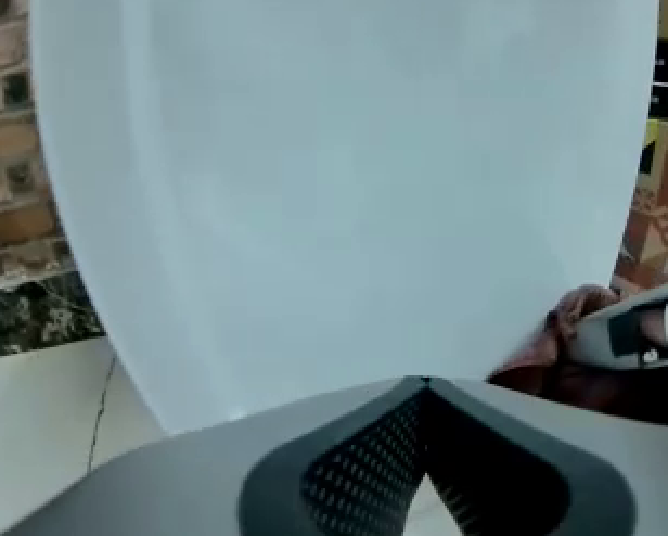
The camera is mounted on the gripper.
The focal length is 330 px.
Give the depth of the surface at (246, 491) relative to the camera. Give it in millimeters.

Somewhere near 60 mm.

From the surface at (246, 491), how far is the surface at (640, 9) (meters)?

About 0.257 m.

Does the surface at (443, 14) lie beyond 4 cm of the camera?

Yes.

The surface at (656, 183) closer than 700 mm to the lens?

Yes.

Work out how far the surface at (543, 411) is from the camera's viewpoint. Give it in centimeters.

The depth is 7.5 cm.

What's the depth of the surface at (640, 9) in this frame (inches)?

Around 3.7 in.

